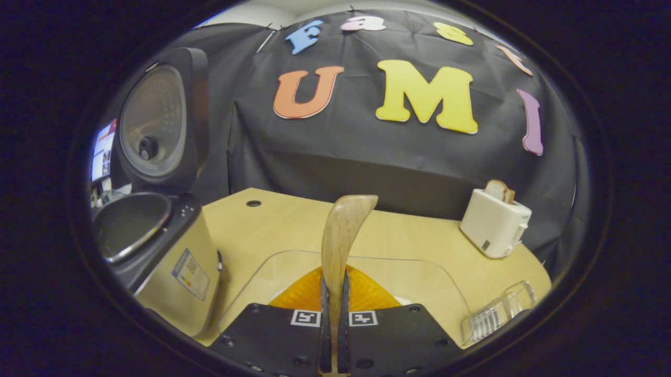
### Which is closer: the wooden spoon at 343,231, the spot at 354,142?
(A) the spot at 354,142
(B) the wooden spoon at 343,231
(B) the wooden spoon at 343,231

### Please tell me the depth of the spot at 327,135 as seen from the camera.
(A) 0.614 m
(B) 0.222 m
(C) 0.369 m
(A) 0.614 m

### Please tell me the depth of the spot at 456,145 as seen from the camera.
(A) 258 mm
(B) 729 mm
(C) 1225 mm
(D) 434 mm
(D) 434 mm

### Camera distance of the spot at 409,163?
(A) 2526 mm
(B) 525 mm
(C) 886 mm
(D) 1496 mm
(B) 525 mm

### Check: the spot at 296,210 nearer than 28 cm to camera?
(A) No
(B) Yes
(A) No

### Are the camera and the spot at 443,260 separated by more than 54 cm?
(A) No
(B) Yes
(A) No

